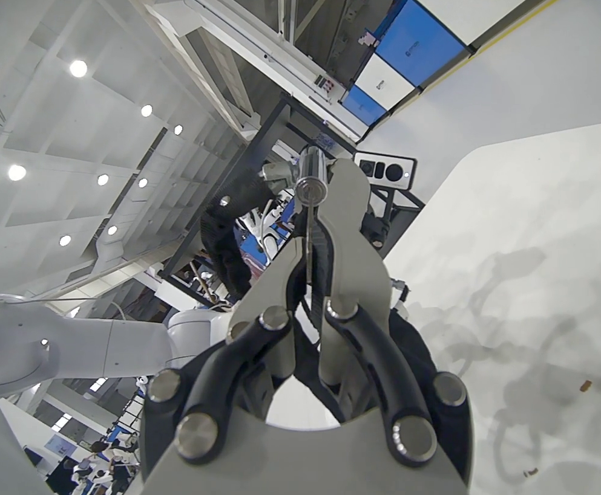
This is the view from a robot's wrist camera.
1. Can you see whether pixel (460, 171) or pixel (2, 256) is farther from the camera?
pixel (2, 256)
2. Can you see whether pixel (526, 245) or pixel (273, 97) is farther from the camera?
pixel (273, 97)
3. Can you see whether pixel (169, 199) or pixel (261, 335) is farther from the camera?
pixel (169, 199)
4. Does the gap between the lens and pixel (463, 321) exceed 0.55 meters? True or false?
false
5. Determine the distance from pixel (169, 199) to pixel (261, 335). (in m) Number only.
7.825
